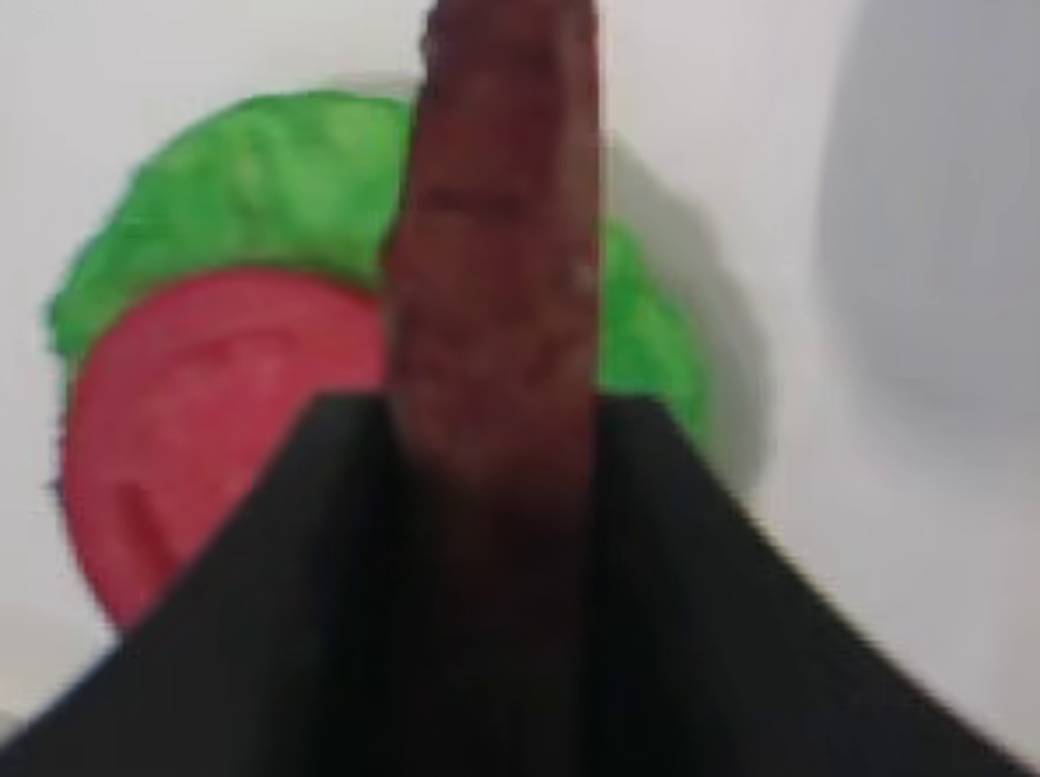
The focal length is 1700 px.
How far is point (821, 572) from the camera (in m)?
0.29
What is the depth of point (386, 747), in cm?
10.7
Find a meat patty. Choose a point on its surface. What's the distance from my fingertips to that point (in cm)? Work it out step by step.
Where the fingertips would meet: at (480, 506), depth ≈ 12.2 cm
Meat patty: at (495, 243), depth ≈ 10.8 cm
Ahead = object depth - fingertip depth = 10.8 - 12.2 = -1.4 cm
Right of the fingertips ≈ 0.1 cm
Down from the fingertips ≈ -2.0 cm
Straight-line distance = √(ahead² + right² + down²) = √((-1.4)² + 0.1² + (-2.0)²) = 2.4 cm
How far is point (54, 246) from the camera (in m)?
0.34
